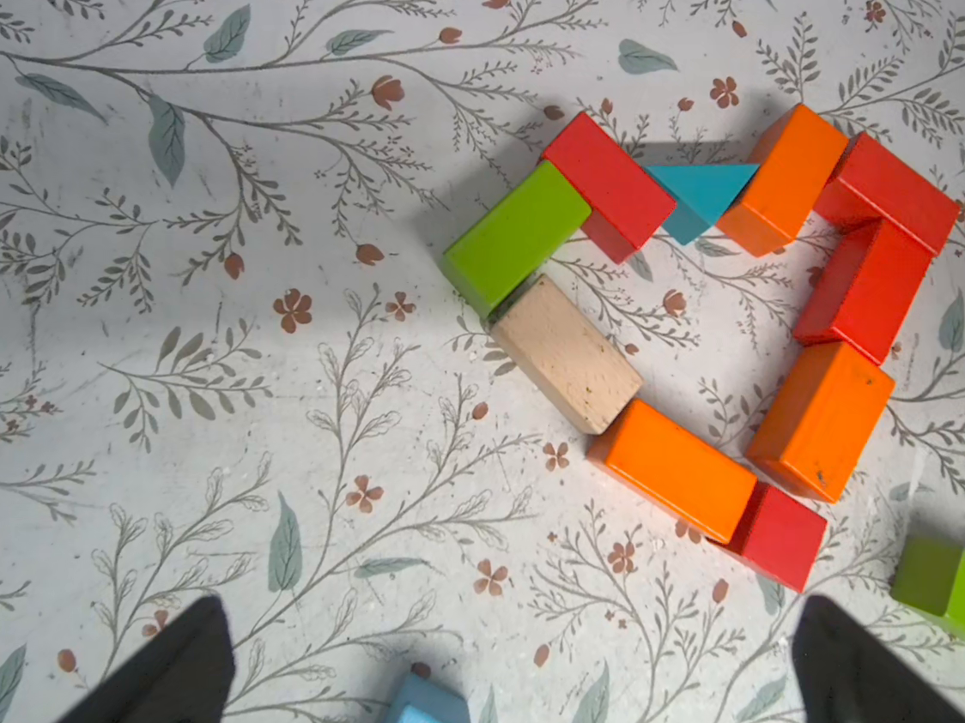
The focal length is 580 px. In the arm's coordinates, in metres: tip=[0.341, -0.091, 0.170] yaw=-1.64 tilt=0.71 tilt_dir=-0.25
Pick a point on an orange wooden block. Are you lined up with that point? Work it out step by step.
Orange wooden block: pixel (650, 454)
Where the gripper would land if lowered vertically: (455, 512)
Offset right in the picture ~ 0.076 m
Offset up in the picture ~ 0.022 m
Picture right, in the arm's axes = (cos(yaw), sin(yaw)) = (cos(-1.64), sin(-1.64)) = (-0.069, -0.998)
Picture up, in the arm's axes = (-sin(yaw), cos(yaw)) = (0.998, -0.069)
Move = offset right * picture right + offset up * picture up = 0.076 * (-0.069, -0.998) + 0.022 * (0.998, -0.069) = (0.017, -0.077) m
New position = tip + move = (0.341, -0.091) + (0.017, -0.077) = (0.358, -0.168) m
Distance to move = sqrt(0.017**2 + (-0.077)**2) = 0.079 m
Lined up (within 0.02 m)? 0.079 >= 0.02, so no
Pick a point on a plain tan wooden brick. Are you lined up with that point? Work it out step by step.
Plain tan wooden brick: pixel (547, 335)
Where the gripper would land if lowered vertically: (455, 512)
Offset right in the picture ~ 0.034 m
Offset up in the picture ~ 0.067 m
Picture right, in the arm's axes = (cos(yaw), sin(yaw)) = (cos(-1.64), sin(-1.64)) = (-0.069, -0.998)
Picture up, in the arm's axes = (-sin(yaw), cos(yaw)) = (0.998, -0.069)
Move = offset right * picture right + offset up * picture up = 0.034 * (-0.069, -0.998) + 0.067 * (0.998, -0.069) = (0.065, -0.039) m
New position = tip + move = (0.341, -0.091) + (0.065, -0.039) = (0.406, -0.130) m
Distance to move = sqrt(0.065**2 + (-0.039)**2) = 0.076 m
Lined up (within 0.02 m)? 0.076 >= 0.02, so no
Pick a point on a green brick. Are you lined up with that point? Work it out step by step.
Green brick: pixel (959, 589)
Where the gripper would land if lowered vertically: (455, 512)
Offset right in the picture ~ 0.208 m
Offset up in the picture ~ -0.030 m
Picture right, in the arm's axes = (cos(yaw), sin(yaw)) = (cos(-1.64), sin(-1.64)) = (-0.069, -0.998)
Picture up, in the arm's axes = (-sin(yaw), cos(yaw)) = (0.998, -0.069)
Move = offset right * picture right + offset up * picture up = 0.208 * (-0.069, -0.998) + (-0.030) * (0.998, -0.069) = (-0.044, -0.206) m
New position = tip + move = (0.341, -0.091) + (-0.044, -0.206) = (0.297, -0.297) m
Distance to move = sqrt((-0.044)**2 + (-0.206)**2) = 0.211 m
Lined up (within 0.02 m)? 0.211 >= 0.02, so no
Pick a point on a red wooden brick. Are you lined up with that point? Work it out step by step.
Red wooden brick: pixel (633, 207)
Where the gripper would land if lowered vertically: (455, 512)
Offset right in the picture ~ 0.073 m
Offset up in the picture ~ 0.119 m
Picture right, in the arm's axes = (cos(yaw), sin(yaw)) = (cos(-1.64), sin(-1.64)) = (-0.069, -0.998)
Picture up, in the arm's axes = (-sin(yaw), cos(yaw)) = (0.998, -0.069)
Move = offset right * picture right + offset up * picture up = 0.073 * (-0.069, -0.998) + 0.119 * (0.998, -0.069) = (0.114, -0.081) m
New position = tip + move = (0.341, -0.091) + (0.114, -0.081) = (0.455, -0.172) m
Distance to move = sqrt(0.114**2 + (-0.081)**2) = 0.140 m
Lined up (within 0.02 m)? 0.140 >= 0.02, so no
